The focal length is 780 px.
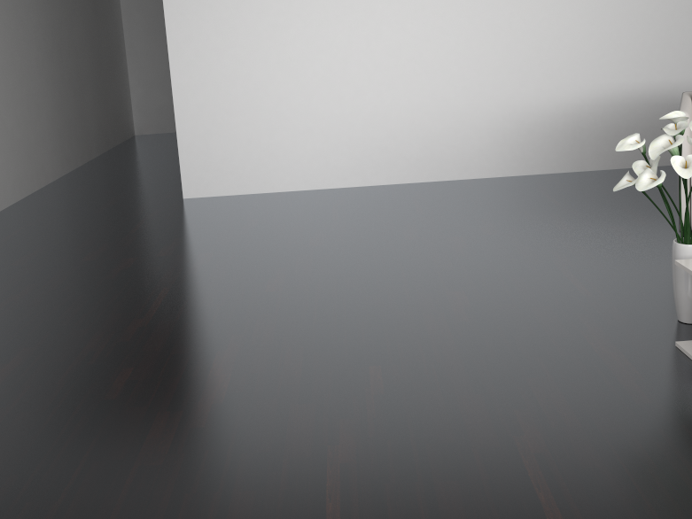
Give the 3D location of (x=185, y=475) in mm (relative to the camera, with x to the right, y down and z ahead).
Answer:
(-451, 598, 2282)

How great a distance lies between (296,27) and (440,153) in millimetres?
1399

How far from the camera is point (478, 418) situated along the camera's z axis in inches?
98.0

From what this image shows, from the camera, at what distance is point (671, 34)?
18.0 ft

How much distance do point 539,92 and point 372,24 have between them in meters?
1.30

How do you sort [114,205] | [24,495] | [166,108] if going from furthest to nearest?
[166,108] > [114,205] > [24,495]

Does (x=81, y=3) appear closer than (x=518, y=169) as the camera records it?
No

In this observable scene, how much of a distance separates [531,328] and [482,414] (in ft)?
2.29

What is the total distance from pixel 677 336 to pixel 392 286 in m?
1.22

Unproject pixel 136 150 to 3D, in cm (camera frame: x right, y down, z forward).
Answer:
(-230, -119, 838)

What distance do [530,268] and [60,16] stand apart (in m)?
5.44

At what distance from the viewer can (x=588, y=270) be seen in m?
3.70

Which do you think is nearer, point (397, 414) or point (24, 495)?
point (24, 495)

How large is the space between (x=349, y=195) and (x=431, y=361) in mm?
2785

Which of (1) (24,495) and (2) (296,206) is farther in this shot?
(2) (296,206)

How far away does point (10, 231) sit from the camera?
517cm

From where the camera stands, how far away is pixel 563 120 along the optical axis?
18.6 feet

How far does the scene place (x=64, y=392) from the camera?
282cm

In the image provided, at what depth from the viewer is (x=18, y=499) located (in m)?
2.21

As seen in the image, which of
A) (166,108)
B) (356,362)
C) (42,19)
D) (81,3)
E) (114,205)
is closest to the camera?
(356,362)

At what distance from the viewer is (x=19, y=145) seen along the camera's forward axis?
6166 millimetres

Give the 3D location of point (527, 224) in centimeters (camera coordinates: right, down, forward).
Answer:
(103, -20, 451)

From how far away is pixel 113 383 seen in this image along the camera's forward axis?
287 centimetres
